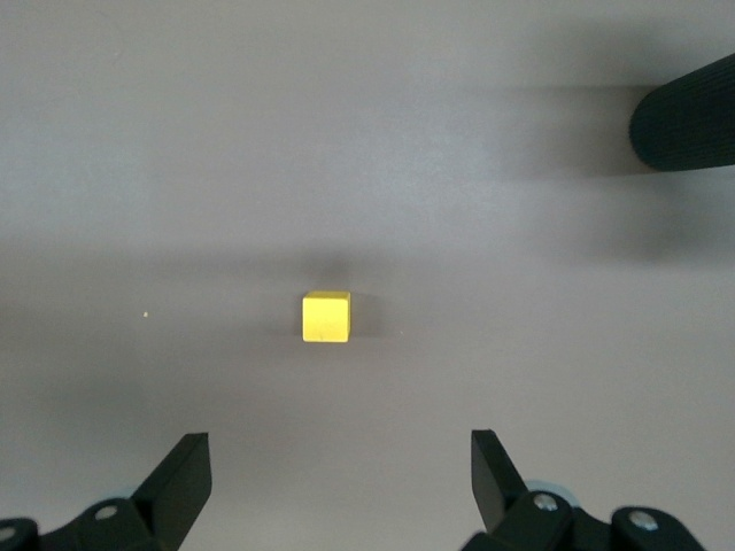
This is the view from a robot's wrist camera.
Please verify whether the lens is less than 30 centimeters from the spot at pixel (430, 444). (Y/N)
N.

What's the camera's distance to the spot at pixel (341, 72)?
49.4 centimeters.

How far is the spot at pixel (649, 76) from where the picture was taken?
48.8 centimeters.

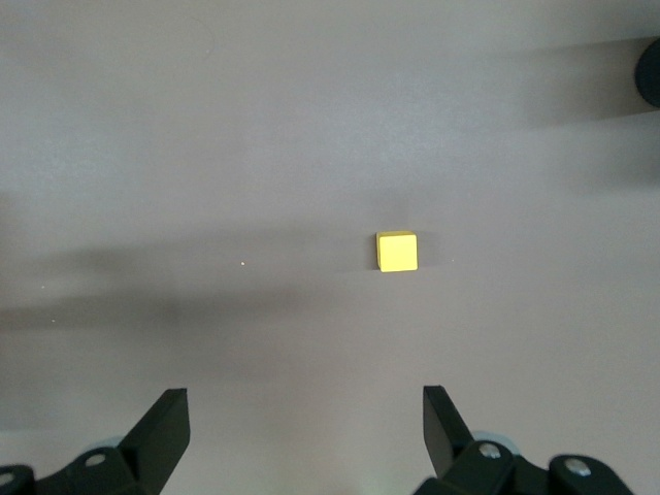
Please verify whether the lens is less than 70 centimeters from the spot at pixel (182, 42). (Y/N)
Y.

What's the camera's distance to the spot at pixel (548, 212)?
57.5 centimeters.

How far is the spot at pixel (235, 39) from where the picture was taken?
54.0 centimeters.

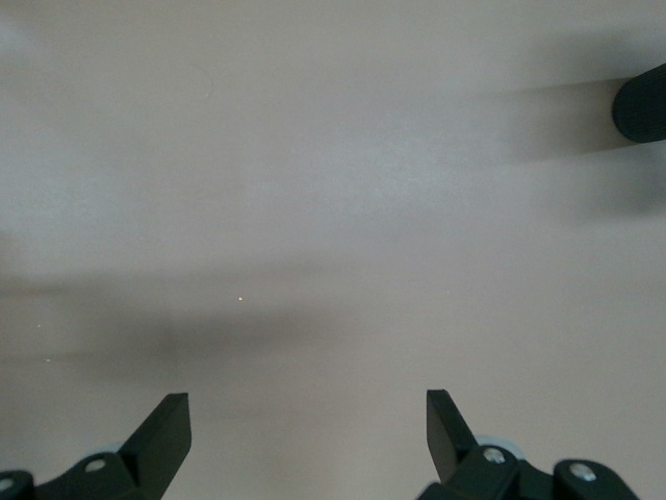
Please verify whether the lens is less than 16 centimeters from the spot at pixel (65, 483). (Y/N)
Y.

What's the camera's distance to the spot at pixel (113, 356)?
61.7 centimeters.

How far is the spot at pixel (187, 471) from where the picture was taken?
63.6 centimeters.

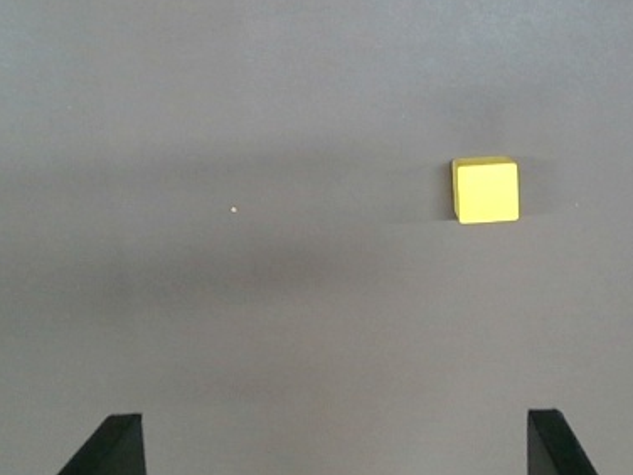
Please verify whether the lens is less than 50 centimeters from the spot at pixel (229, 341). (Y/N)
N.

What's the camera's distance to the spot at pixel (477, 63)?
54.8 centimeters.

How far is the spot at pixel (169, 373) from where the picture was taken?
65.7 centimeters.

